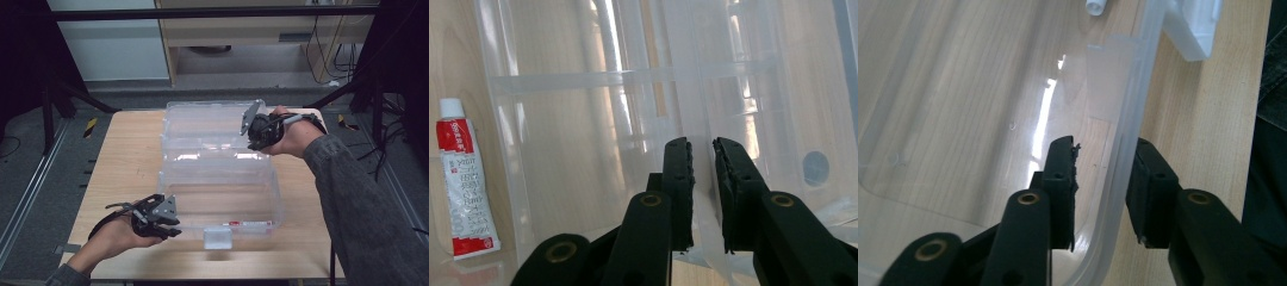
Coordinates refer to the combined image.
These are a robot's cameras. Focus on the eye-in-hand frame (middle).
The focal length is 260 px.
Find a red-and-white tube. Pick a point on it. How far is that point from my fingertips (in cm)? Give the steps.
Where the fingertips would meet: at (700, 157), depth ≈ 11.2 cm
Red-and-white tube: at (460, 179), depth ≈ 21.4 cm
Forward = object depth - fingertip depth = 21.4 - 11.2 = 10.2 cm
Right of the fingertips ≈ -19.1 cm
Down from the fingertips ≈ 2.4 cm
Distance = √(forward² + right² + down²) = √(10.2² + (-19.1)² + 2.4²) = 21.8 cm
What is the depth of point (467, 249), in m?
0.219
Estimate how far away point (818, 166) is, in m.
0.344
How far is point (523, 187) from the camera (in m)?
0.249
